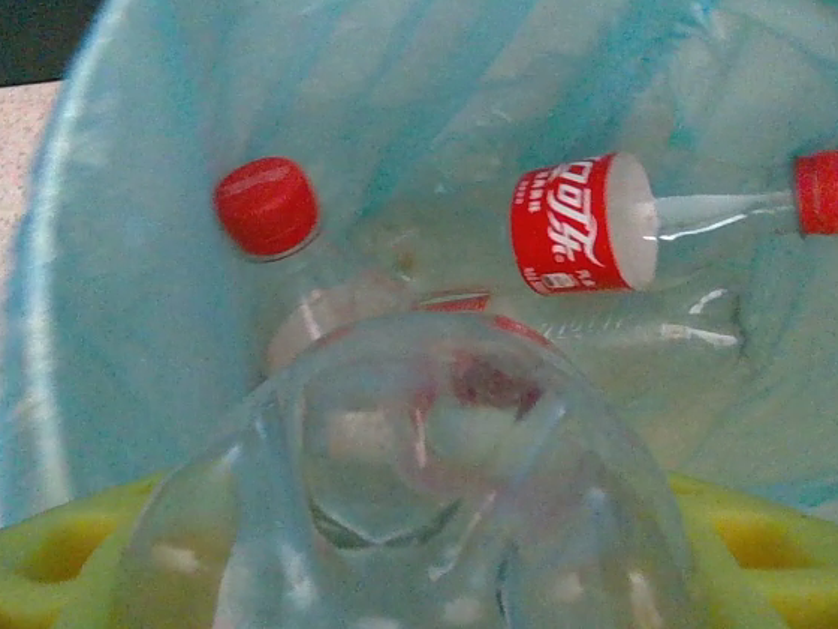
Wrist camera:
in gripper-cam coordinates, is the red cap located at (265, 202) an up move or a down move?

Up

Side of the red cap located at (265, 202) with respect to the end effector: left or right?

Left

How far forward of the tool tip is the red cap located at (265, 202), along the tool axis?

9.5 cm

